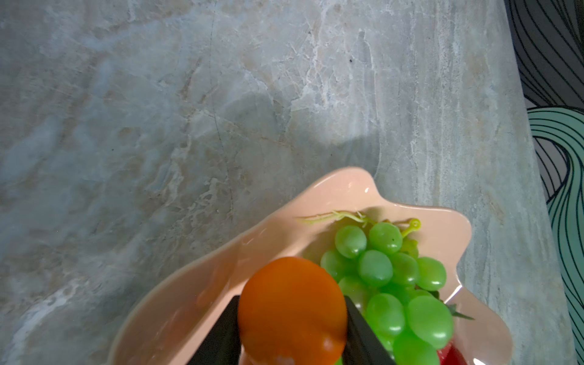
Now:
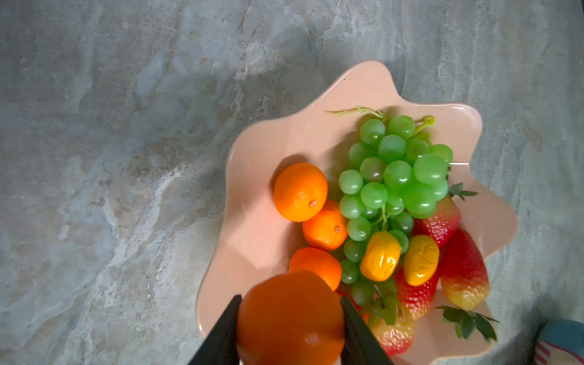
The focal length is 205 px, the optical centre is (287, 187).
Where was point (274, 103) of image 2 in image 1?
[226, 187]
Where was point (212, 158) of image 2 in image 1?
[127, 268]
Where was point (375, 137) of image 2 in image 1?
[355, 251]
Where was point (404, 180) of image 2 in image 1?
[396, 328]
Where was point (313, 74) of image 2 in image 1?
[278, 149]
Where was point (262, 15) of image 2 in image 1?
[215, 78]
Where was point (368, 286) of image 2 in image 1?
out of view
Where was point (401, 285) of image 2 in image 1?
out of view
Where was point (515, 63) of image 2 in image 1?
[476, 140]
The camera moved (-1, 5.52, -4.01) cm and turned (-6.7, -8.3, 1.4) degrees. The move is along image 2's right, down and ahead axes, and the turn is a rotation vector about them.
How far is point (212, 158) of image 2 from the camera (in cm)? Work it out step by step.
Same point in image 1: (127, 268)
Lens distortion: small
Without the rotation = (127, 268) rotated by (6.7, 8.3, -1.4) degrees = (176, 238)
Parallax in y = 238 - 158 = 80 px
Pixels from centre = 238 - 187 = 51 px
Depth = (focal length · move down - pixels from centre · move ahead) / parallax = (205 · 5.52 - 51 · (-4.01)) / 80 = (1131.6 - (-204.51)) / 80 = 1336.11 / 80 = 16.7 cm
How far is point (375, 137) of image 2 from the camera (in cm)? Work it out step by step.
Same point in image 1: (355, 251)
Lens distortion: small
Without the rotation = (355, 251) rotated by (6.7, 8.3, -1.4) degrees = (389, 226)
Parallax in y = 226 - 137 = 89 px
Pixels from centre = 226 - 187 = 39 px
Depth = (focal length · move down - pixels from centre · move ahead) / parallax = (205 · 5.52 - 39 · (-4.01)) / 89 = (1131.6 - (-156.39)) / 89 = 1287.99 / 89 = 14.5 cm
